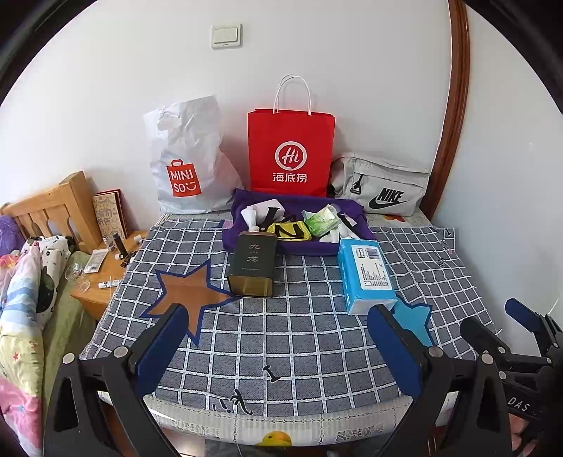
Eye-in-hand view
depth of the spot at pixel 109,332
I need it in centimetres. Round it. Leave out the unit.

29

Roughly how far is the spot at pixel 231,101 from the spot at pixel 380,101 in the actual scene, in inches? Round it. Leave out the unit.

19

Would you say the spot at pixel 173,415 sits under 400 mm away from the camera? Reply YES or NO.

YES

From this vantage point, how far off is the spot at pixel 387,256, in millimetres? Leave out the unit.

499

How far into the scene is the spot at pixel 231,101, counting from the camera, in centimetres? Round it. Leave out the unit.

54

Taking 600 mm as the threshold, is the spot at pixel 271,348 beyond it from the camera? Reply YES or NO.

NO

